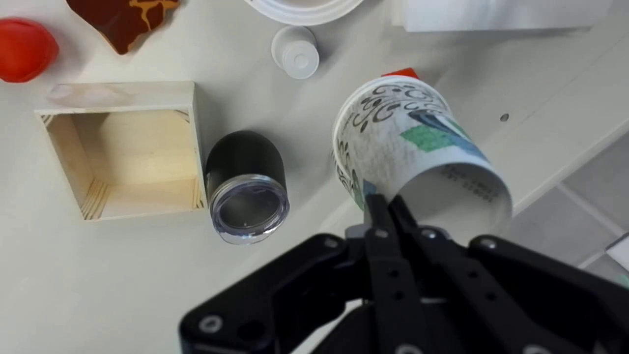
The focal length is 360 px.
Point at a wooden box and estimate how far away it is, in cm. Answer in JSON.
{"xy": [121, 126], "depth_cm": 40.1}
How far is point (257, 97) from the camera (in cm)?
42.1
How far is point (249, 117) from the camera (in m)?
0.433
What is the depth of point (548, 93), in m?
0.521
